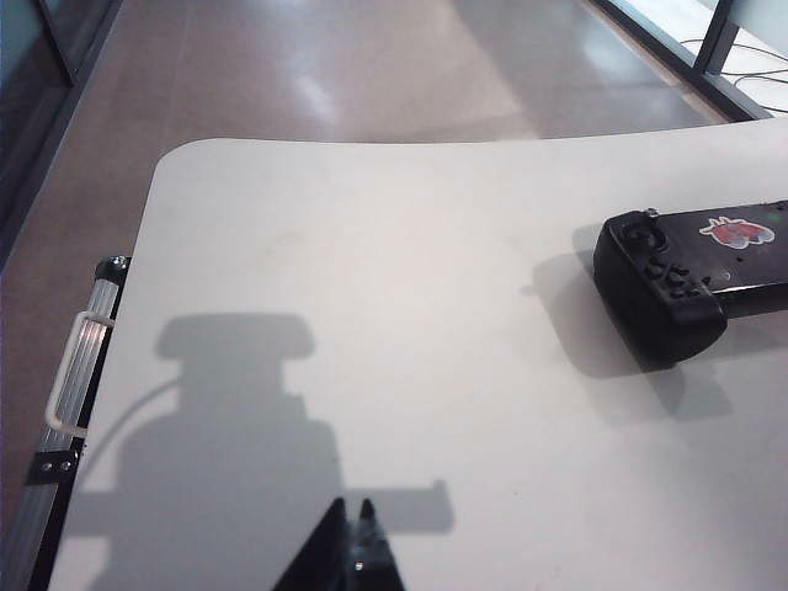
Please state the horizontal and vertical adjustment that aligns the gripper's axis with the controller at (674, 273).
Right 170 millimetres, down 73 millimetres.
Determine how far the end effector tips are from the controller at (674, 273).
Approx. 304 millimetres.
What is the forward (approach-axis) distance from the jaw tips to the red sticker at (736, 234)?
Approx. 302 millimetres.
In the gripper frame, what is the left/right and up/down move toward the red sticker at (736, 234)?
Right 238 millimetres, down 72 millimetres.
